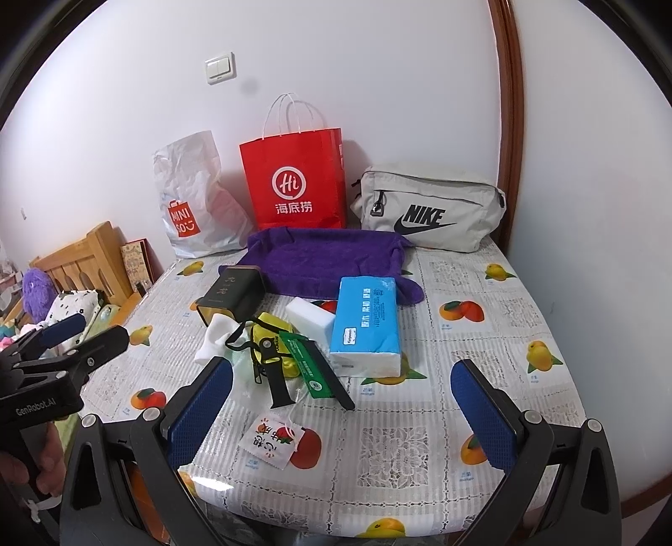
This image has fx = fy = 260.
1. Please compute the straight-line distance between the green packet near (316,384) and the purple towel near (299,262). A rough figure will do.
33 centimeters.
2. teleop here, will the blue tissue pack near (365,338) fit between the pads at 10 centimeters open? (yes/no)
Yes.
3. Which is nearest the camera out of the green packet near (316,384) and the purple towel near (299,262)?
The green packet.
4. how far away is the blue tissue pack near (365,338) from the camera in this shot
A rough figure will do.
32 centimeters.
